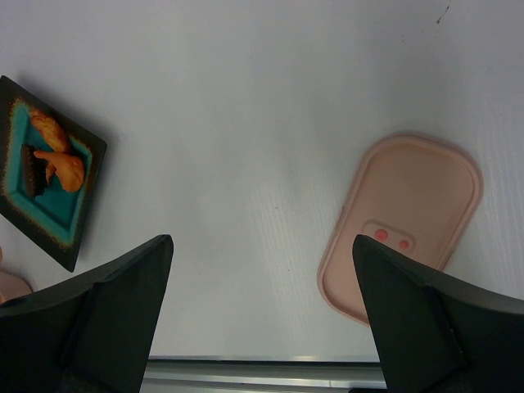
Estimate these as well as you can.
Operator question: is the food located at (x=60, y=164) to the gripper's left in this view? Answer in JSON.
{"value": true}
Still short of the food located at (x=60, y=164) after the jaws advance 4 inches straight ahead? Answer in JSON.
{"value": true}
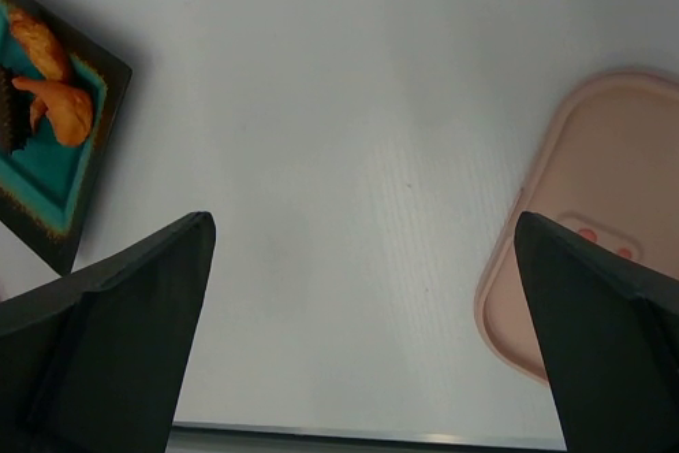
Operator question: is the lid located at (x=637, y=175) to the gripper's left in this view? Answer in JSON.
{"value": false}
Still short of the lid located at (x=637, y=175) after the jaws advance 2 inches straight ahead? Answer in JSON.
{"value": true}
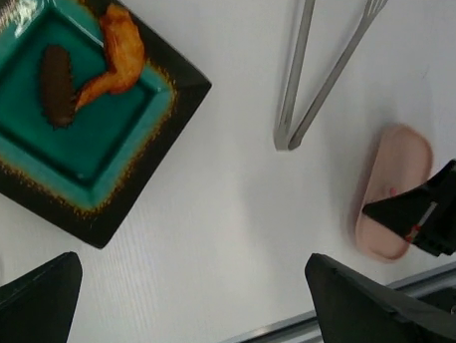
Operator question: is the orange shrimp located at (x=118, y=57) to the gripper's left in this view? Answer in JSON.
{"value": true}
